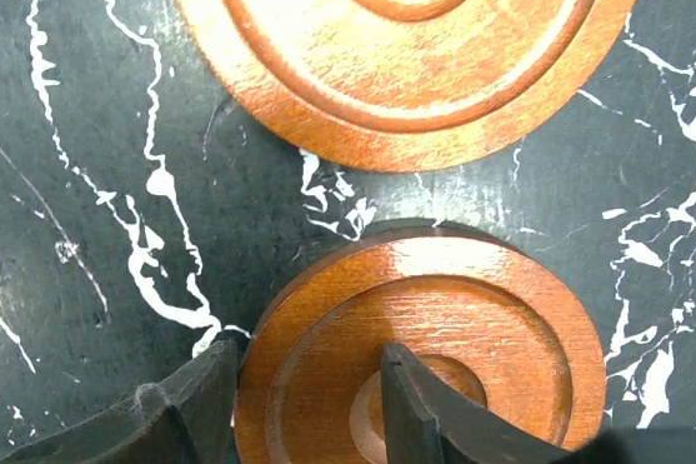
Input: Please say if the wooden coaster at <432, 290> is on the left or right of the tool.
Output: right
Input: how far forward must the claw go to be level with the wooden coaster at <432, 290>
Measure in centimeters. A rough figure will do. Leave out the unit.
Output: 1
